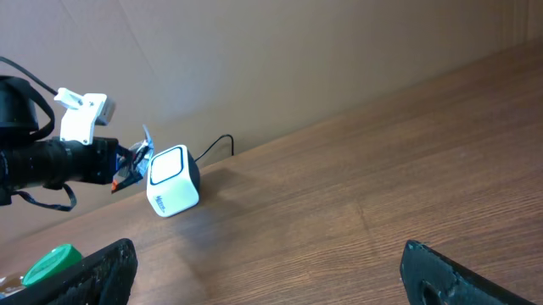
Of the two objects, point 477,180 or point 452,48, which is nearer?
point 477,180

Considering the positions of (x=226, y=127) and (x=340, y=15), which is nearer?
(x=340, y=15)

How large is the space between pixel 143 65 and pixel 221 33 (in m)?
0.177

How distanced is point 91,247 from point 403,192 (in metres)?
0.581

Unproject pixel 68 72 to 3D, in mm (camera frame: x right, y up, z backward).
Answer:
(-425, 168, -577)

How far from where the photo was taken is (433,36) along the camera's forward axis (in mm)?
556

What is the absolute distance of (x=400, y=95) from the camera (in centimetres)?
57.5

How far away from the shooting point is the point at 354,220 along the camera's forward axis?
334 mm

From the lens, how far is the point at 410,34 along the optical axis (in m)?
0.554

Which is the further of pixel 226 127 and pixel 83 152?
pixel 226 127

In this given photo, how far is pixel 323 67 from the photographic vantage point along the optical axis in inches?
22.90

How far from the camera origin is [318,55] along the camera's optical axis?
571 mm

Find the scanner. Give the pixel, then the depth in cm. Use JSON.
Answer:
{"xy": [172, 191], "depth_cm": 50.3}

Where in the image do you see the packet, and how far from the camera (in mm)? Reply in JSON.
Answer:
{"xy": [145, 158], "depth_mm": 479}

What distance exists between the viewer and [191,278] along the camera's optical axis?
0.361 metres

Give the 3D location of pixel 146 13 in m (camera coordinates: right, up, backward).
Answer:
(-0.239, 0.271, -0.532)

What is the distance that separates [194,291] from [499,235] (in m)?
0.330

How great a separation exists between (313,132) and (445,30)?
0.334 m

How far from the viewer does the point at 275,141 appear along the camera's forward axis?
62.9 cm
